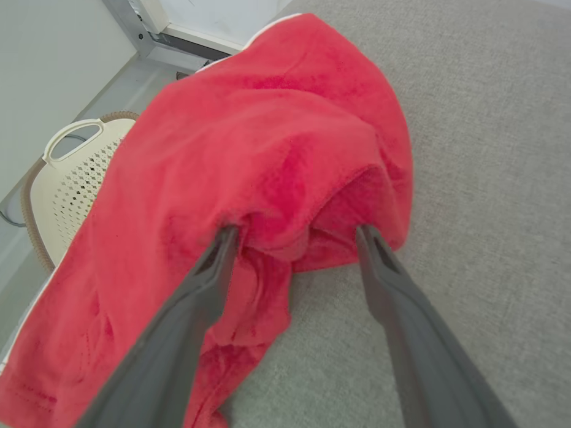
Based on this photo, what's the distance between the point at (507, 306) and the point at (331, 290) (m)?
0.072
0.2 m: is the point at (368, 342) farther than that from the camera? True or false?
False.
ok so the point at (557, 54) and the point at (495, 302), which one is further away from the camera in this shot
point at (557, 54)
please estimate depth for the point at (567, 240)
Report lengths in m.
0.121
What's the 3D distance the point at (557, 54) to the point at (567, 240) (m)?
0.129
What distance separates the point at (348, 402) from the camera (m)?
0.112
